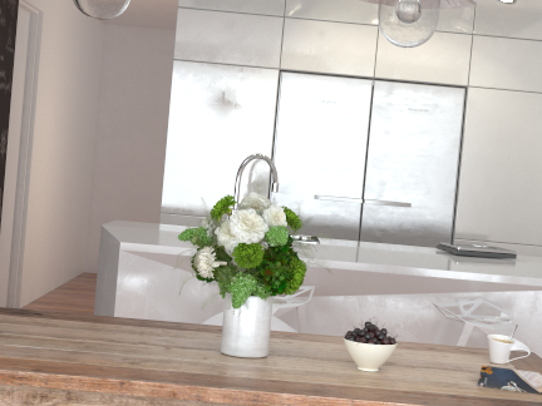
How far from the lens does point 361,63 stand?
6.61 m

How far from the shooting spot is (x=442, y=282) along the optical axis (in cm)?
475

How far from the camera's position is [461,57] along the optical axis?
6.61 metres

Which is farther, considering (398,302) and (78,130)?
(78,130)

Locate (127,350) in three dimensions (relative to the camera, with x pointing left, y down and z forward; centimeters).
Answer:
(38, 39, 295)

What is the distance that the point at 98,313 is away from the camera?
512cm

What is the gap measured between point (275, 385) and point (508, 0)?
3861mm

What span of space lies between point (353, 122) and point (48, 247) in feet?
12.1

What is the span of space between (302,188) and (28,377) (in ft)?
13.7

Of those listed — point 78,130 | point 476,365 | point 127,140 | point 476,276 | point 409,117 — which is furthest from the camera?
point 127,140

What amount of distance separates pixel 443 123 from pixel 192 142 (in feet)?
4.93

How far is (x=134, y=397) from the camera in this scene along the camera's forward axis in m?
2.61

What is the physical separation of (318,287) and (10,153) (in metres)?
3.98

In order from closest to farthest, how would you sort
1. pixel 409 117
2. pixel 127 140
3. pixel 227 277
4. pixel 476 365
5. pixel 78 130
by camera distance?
pixel 227 277
pixel 476 365
pixel 409 117
pixel 78 130
pixel 127 140

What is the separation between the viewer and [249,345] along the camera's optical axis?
2973 millimetres

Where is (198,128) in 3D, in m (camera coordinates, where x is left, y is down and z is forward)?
(0.43, -0.44, 6.63)

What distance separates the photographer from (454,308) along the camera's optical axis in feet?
15.7

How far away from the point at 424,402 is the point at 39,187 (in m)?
6.59

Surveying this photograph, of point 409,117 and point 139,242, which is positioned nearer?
point 139,242

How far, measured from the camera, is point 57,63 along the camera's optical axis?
29.6 ft

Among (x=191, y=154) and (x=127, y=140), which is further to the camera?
(x=127, y=140)

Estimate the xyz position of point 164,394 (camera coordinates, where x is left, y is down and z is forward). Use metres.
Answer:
(0.24, 0.44, 2.56)

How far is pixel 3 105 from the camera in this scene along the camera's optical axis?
7.37 metres
